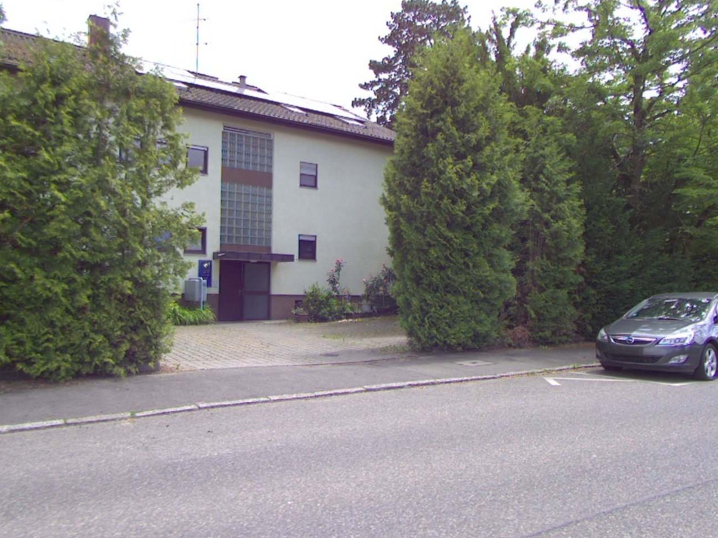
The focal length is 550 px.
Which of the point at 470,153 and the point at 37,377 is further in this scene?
the point at 470,153

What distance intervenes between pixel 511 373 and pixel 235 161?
13357 mm

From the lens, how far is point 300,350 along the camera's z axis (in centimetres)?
1201

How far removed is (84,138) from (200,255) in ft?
35.9

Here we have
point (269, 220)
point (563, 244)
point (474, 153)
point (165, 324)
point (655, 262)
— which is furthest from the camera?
point (269, 220)

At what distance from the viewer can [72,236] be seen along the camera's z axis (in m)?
8.18

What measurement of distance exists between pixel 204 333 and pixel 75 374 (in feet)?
20.4

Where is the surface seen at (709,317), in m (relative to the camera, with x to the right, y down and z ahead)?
(6.11, 0.84, 10.44)

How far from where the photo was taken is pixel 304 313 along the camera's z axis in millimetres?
19788

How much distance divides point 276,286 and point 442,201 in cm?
1041

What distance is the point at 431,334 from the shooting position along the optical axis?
40.1 feet

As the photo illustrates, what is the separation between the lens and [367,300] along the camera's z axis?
21.6 metres

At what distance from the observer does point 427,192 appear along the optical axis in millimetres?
12217

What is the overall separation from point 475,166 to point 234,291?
420 inches

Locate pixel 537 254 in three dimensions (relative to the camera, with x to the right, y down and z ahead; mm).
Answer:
(4466, -346, 14577)

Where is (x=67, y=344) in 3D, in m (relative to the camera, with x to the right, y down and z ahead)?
(-4.34, 1.08, 7.77)

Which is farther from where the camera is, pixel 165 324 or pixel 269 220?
pixel 269 220

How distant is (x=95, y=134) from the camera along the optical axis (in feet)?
27.5

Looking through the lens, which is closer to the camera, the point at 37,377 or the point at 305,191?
the point at 37,377

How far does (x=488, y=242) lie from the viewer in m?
13.0

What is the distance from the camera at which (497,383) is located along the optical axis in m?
8.98

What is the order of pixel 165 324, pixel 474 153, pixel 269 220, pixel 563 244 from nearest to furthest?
pixel 165 324
pixel 474 153
pixel 563 244
pixel 269 220

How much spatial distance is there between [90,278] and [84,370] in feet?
4.54
